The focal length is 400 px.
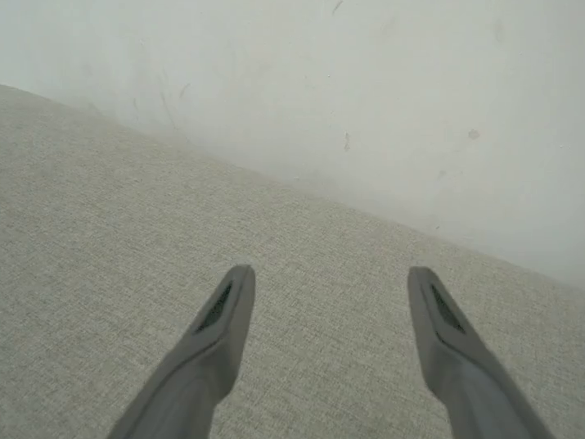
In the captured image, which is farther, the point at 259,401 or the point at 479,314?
the point at 479,314

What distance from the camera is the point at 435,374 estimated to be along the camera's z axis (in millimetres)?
80

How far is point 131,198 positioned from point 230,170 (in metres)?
0.088

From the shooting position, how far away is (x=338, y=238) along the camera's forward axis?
27.4 centimetres

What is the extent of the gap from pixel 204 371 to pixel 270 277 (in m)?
0.151

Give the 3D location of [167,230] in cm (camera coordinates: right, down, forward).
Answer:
(-7.8, 0.7, 26.2)

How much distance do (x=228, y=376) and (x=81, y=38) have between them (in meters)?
0.622

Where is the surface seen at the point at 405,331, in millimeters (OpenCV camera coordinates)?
(58, 59, 205)

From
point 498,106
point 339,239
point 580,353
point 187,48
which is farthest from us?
point 187,48

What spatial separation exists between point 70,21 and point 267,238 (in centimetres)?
49.6

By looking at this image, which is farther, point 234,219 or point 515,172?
point 515,172

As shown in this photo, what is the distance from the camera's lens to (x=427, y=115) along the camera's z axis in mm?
367

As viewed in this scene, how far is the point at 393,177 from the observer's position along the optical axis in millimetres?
419

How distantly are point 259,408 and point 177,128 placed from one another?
0.466m

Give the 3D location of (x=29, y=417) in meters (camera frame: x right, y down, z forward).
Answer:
(-0.100, 0.075, 0.159)

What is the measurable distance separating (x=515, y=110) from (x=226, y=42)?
0.303 metres

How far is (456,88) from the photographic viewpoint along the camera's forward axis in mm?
341

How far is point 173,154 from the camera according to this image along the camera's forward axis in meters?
0.367

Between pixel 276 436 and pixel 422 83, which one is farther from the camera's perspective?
pixel 422 83

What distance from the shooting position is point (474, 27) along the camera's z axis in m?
0.310

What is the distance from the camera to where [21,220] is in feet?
0.848

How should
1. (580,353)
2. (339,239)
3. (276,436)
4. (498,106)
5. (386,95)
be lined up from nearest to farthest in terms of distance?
1. (276,436)
2. (580,353)
3. (339,239)
4. (498,106)
5. (386,95)

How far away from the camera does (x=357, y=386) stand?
0.581 ft
